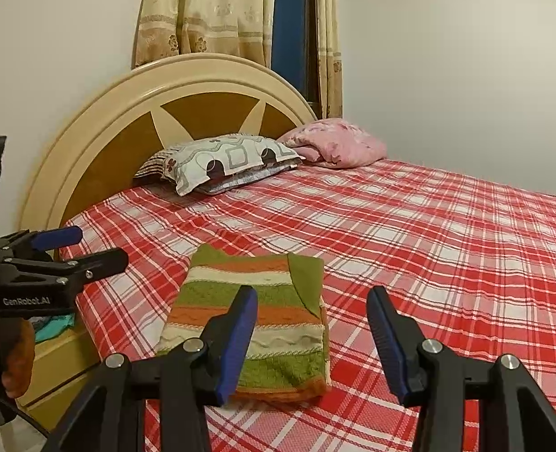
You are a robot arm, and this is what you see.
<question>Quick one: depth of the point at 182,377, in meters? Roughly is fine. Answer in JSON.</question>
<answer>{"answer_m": 0.07}</answer>
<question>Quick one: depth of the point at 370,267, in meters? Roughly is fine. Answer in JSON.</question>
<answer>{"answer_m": 0.51}</answer>
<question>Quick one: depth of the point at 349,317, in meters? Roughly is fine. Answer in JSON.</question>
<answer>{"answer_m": 0.38}</answer>
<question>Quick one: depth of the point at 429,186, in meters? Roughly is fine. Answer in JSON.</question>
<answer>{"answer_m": 1.00}</answer>
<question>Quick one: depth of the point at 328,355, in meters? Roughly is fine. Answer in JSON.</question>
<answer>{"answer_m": 0.29}</answer>
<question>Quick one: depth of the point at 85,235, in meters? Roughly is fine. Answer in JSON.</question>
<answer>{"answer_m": 0.67}</answer>
